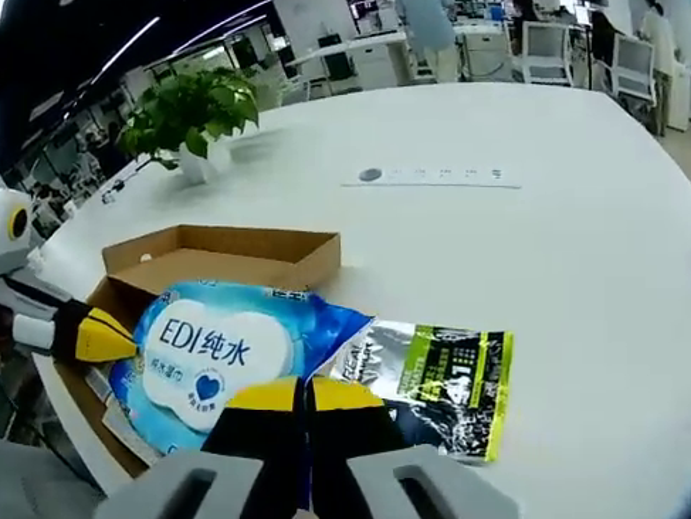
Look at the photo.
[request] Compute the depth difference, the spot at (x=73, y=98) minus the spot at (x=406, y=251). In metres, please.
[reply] Approximately 3.08 m
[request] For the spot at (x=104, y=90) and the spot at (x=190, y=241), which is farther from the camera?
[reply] The spot at (x=104, y=90)
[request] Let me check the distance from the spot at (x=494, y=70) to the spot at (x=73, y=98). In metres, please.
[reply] Approximately 7.11 m
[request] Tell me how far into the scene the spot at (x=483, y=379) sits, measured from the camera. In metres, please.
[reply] Approximately 0.22 m
